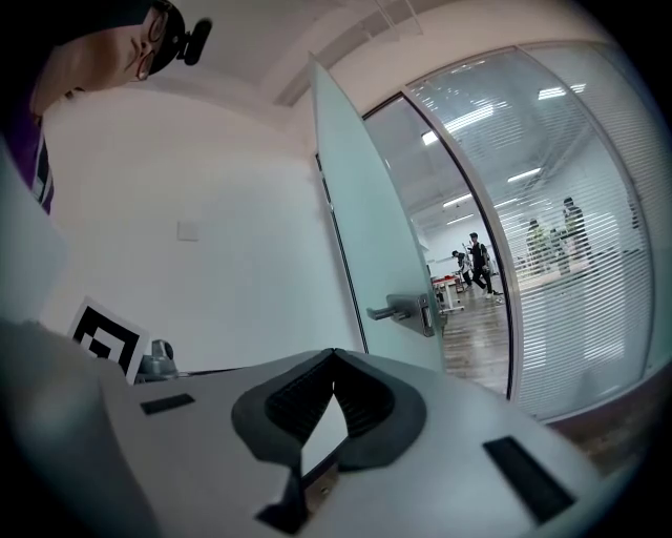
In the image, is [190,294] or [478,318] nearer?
[190,294]

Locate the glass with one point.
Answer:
(559, 305)

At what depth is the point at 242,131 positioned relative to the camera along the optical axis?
782mm

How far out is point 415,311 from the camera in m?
0.244

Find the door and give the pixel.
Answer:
(363, 243)

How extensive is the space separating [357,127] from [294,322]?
32.19 inches

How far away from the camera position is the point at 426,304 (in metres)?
0.226

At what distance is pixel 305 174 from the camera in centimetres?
115.4

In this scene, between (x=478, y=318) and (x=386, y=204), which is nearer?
(x=386, y=204)

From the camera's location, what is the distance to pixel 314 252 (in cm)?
101.7

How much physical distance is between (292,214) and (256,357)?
81.2 cm

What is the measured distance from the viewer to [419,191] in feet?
11.636

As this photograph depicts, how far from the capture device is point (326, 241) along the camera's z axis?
1131 millimetres

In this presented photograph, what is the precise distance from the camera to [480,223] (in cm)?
312.9

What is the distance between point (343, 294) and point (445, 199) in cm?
418.8

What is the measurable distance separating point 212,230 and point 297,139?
1.216m

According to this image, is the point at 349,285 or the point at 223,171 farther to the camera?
the point at 349,285

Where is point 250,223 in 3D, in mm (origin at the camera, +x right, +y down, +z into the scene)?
(-431, -228, 731)

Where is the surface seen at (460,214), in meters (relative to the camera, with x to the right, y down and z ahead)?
(3.359, -1.444, 3.511)
